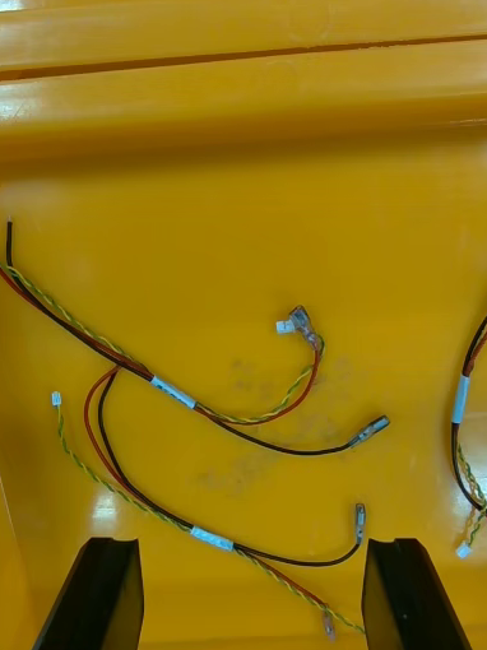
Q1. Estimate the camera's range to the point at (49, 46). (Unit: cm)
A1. About 13.9 cm

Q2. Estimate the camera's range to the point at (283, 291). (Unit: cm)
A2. About 22.4 cm

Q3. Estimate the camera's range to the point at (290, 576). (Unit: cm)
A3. About 27.2 cm

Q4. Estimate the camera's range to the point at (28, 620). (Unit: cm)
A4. About 28.1 cm

